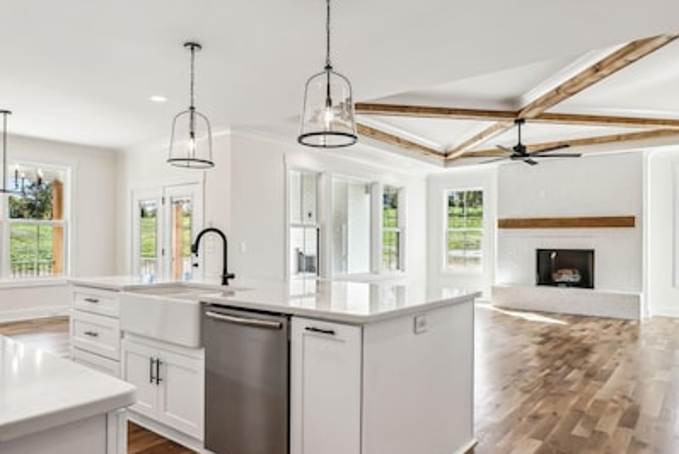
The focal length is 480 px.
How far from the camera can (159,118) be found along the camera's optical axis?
218 inches

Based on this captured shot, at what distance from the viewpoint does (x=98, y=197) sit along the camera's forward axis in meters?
7.32

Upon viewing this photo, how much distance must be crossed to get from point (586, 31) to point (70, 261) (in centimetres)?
693

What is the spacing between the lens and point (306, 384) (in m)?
2.12

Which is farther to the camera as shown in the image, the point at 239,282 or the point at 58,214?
the point at 58,214

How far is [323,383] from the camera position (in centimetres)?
207

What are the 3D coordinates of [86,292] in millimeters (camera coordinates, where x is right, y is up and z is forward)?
(-1844, -476, 3390)

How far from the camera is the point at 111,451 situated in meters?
0.95

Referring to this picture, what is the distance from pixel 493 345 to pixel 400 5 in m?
3.89

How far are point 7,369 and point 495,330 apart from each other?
602 centimetres

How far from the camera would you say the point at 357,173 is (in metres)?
7.73

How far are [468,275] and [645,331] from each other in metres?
3.34

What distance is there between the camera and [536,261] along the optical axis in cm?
844

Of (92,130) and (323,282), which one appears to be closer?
(323,282)

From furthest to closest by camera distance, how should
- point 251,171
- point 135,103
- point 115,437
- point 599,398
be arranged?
point 251,171
point 135,103
point 599,398
point 115,437

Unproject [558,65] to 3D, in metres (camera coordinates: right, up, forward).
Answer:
(2.16, 1.60, 4.96)

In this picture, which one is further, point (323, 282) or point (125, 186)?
point (125, 186)

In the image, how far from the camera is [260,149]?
616cm

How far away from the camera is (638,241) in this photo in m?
7.63

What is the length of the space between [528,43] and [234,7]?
80.3 inches

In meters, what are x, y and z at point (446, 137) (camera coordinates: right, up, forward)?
(1.77, 1.51, 8.30)

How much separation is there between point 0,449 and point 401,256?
27.4 feet

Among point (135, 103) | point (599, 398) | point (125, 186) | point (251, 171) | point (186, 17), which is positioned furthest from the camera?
point (125, 186)
